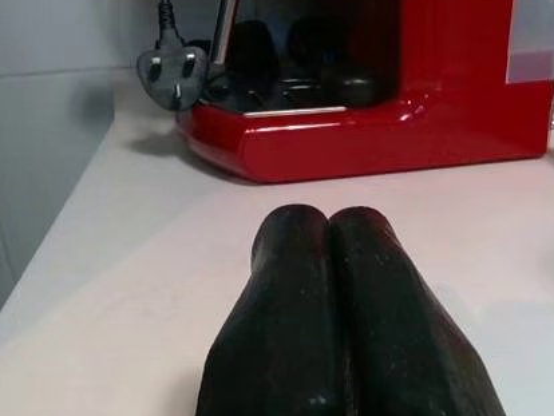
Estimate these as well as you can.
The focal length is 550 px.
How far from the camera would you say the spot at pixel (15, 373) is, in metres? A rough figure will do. About 0.19 metres
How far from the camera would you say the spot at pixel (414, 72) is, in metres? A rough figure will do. About 0.33 metres
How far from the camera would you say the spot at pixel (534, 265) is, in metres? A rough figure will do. About 0.23 metres
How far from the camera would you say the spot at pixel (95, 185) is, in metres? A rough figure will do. About 0.35 metres
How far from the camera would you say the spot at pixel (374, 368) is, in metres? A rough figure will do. About 0.06 metres
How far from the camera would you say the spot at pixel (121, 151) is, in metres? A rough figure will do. About 0.41 metres
